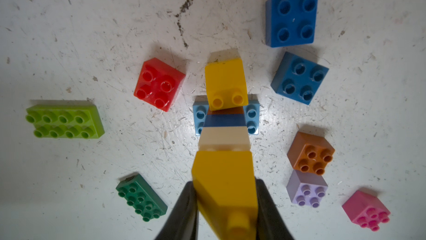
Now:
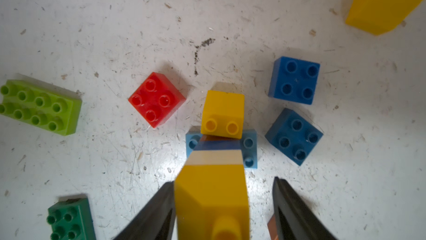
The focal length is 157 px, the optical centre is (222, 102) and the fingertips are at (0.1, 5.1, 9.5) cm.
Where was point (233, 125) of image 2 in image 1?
[238, 96]
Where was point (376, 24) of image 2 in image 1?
out of view
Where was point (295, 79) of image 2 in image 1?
[292, 19]
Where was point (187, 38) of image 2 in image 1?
[163, 8]
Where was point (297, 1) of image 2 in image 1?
out of view
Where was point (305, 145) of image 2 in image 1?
[312, 85]
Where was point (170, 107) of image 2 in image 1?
[174, 89]
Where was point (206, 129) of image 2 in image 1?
[213, 107]
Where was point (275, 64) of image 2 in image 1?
[267, 7]
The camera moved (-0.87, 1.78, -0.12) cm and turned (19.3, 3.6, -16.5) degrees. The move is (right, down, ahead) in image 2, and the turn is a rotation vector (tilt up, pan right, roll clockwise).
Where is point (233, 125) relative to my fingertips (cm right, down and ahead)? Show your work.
Same point in image 1: (238, 96)
Lens distortion: small, but non-square pixels can throw off triangulation
Depth ~ 12.2 cm
Right of the camera = (x - centre x) * depth / focal length = (233 - 222) * 12.2 / 157 = 0.9 cm
Down from the camera = (y - centre y) * depth / focal length = (125 - 102) * 12.2 / 157 = 1.8 cm
Offset = (right, down, depth) - fingertips = (0.9, 1.8, 12.2) - (0.1, 5.1, 9.5) = (0.8, -3.3, 2.7) cm
Between the fingers? no
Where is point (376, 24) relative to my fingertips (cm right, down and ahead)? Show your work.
Same point in image 1: out of view, so can't triangulate
Depth ~ 13.2 cm
Right of the camera ~ 13.0 cm
Down from the camera ~ -6.2 cm
Offset = (right, down, depth) - fingertips = (13.0, -6.2, 13.2) - (0.1, 5.1, 9.5) = (12.9, -11.3, 3.7) cm
Between the fingers? no
